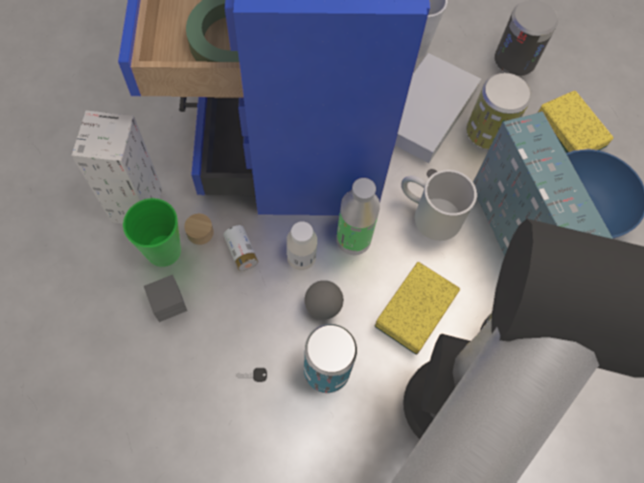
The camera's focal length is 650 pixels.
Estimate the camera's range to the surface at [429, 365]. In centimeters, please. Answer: Somewhere near 80.1 cm.
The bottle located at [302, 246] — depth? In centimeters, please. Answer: It's 91.1 cm away.
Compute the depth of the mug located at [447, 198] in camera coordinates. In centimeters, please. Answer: Roughly 102.5 cm.
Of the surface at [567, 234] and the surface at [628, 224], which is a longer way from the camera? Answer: The surface at [628, 224], by depth.
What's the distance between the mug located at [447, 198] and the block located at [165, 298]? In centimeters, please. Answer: roughly 45.8 cm
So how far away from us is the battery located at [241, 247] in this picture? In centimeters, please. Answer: The depth is 95.3 cm.
